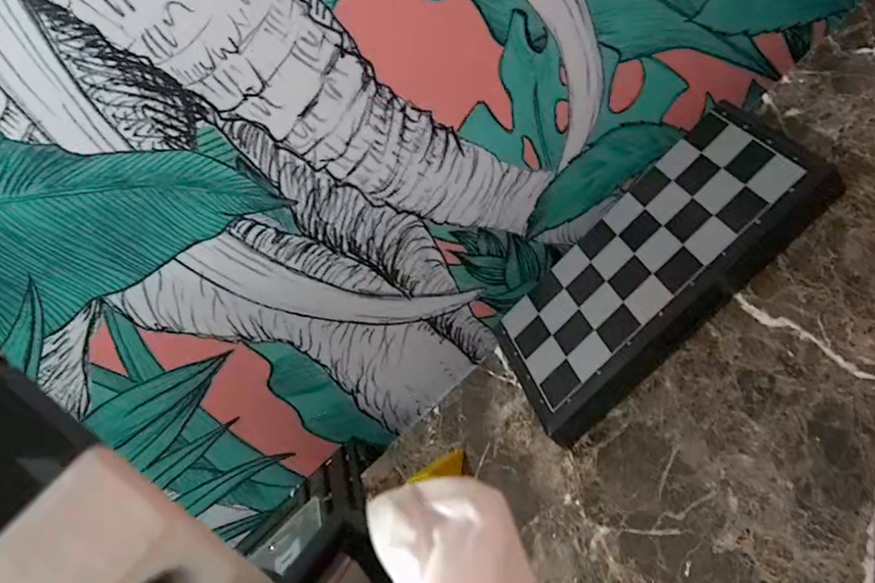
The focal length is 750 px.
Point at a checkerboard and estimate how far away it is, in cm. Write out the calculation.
Position in the image: (730, 191)
Opposite edges: (527, 388), (785, 140)
Size in pixels = sqrt((785 - 527)**2 + (388 - 140)**2) = 358 px
Actual size ~ 27.4 cm
Depth = focal length * actual size / size in pixels = 750 * 27.4 / 358 = 57.4 cm
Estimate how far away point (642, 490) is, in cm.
53.8
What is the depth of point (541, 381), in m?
0.621
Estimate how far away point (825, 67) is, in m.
0.625
